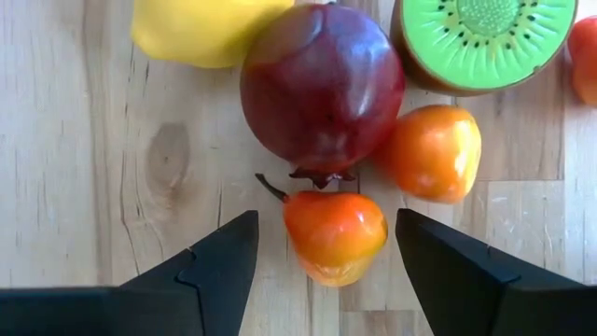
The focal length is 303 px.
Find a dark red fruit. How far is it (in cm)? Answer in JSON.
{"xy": [322, 89], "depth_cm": 7.3}
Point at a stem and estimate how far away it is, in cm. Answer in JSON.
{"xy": [271, 188], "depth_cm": 11.6}
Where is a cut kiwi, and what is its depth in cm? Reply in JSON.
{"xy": [485, 42], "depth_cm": 8.4}
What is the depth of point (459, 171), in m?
0.09
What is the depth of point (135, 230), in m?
0.12
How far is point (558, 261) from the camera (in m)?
0.12
